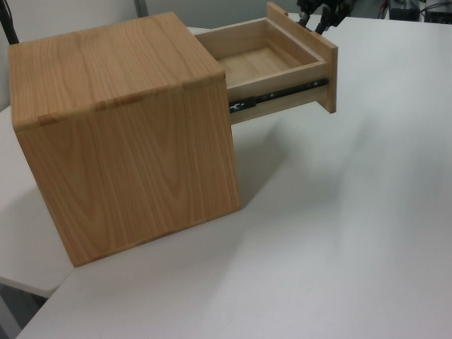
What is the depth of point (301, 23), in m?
1.055
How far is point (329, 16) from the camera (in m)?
1.072
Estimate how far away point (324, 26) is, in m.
1.080
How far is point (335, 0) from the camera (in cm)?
105.2
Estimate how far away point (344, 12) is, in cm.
108.4
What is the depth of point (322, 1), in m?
1.041
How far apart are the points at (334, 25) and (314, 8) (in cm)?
7.0
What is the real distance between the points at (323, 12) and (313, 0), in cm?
4.7
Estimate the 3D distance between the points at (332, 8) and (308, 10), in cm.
5.7
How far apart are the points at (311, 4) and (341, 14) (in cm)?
7.5
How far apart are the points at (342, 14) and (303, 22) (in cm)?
9.6
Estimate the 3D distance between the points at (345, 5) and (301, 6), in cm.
11.3
